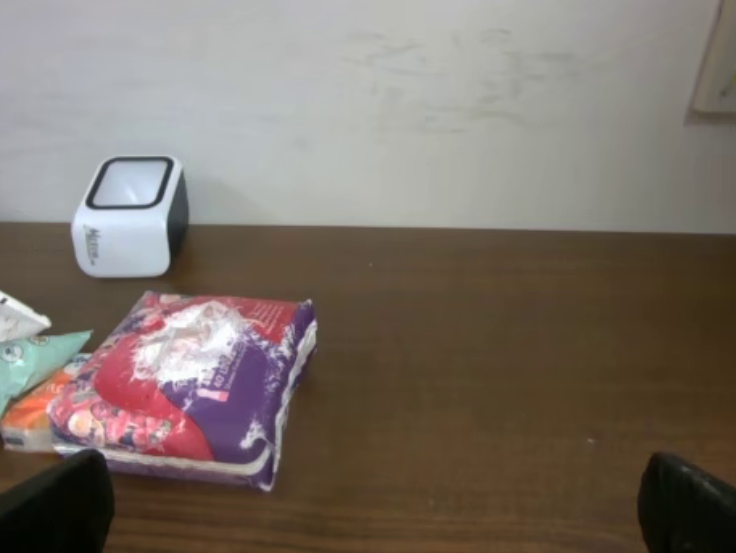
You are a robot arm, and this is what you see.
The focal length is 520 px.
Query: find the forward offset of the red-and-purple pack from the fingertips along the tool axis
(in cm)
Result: 15.3 cm.
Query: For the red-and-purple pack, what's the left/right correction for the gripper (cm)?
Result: 10.3 cm left.
